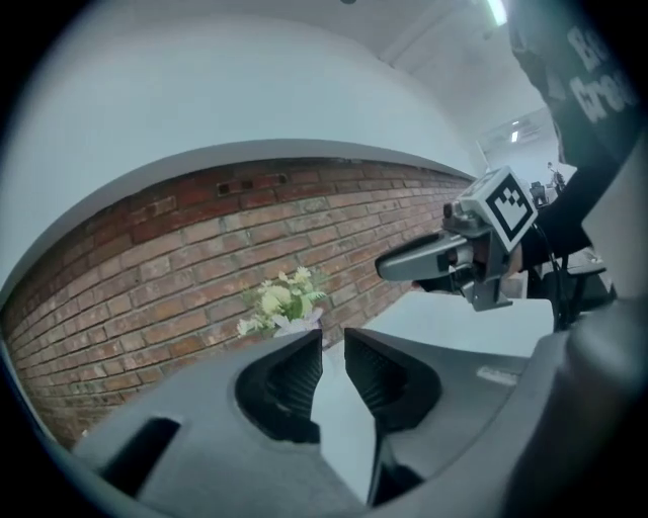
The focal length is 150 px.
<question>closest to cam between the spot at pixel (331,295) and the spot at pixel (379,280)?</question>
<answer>the spot at pixel (331,295)</answer>
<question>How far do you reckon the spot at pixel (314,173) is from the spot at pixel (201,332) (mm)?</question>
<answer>roughly 656 millimeters</answer>
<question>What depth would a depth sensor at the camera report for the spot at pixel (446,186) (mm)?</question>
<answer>roughly 1140 millimeters</answer>
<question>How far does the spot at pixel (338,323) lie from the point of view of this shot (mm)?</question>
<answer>roughly 537 millimeters</answer>
